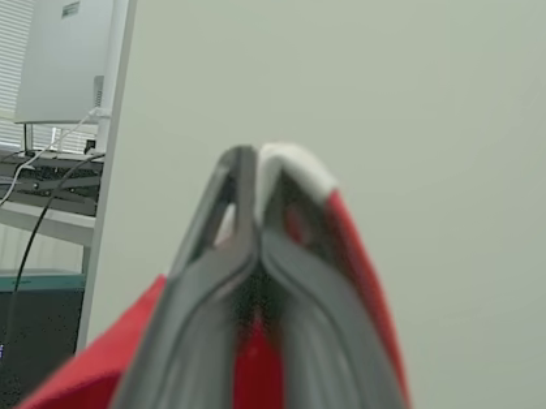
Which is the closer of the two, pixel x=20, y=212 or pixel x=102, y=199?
That would be pixel x=102, y=199.

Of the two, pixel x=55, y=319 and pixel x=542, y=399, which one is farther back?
It would be pixel x=55, y=319.

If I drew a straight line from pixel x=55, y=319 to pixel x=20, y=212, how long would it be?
62.8 centimeters

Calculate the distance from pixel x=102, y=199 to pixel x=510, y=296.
I get 66.1 centimeters.

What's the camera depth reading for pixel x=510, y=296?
About 63.3 centimeters.

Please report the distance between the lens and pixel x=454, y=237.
Around 67.3 centimeters.

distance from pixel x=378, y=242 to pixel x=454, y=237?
Estimated: 8.8 centimeters.

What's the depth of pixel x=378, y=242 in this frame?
I'd say 72.6 centimeters.

